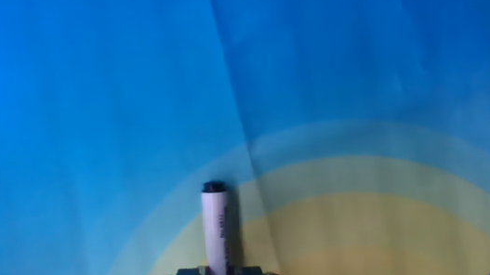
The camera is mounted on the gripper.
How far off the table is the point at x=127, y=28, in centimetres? 0 cm.
